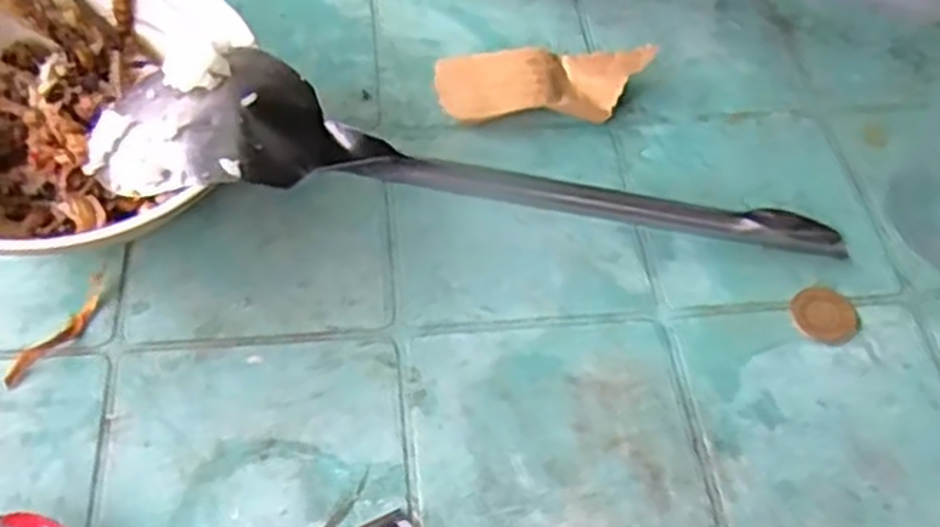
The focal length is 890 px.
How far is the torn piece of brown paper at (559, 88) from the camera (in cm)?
42.1
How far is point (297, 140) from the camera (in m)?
0.348
